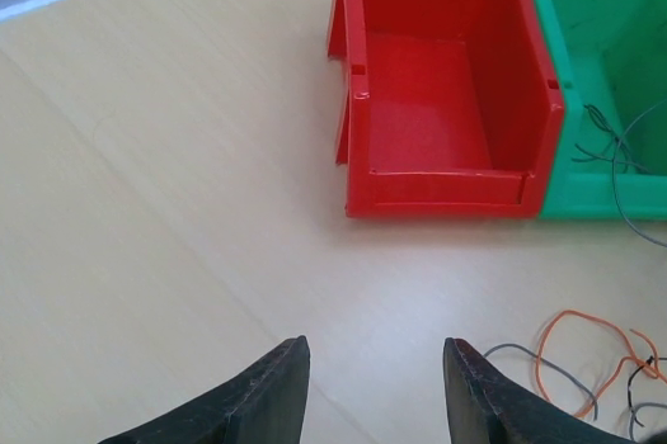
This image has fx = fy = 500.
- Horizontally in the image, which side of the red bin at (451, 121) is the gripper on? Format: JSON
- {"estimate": "left"}
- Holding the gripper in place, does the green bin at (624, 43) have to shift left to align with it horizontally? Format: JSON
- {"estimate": true}
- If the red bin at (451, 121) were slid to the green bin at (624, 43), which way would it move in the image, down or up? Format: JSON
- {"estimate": "up"}
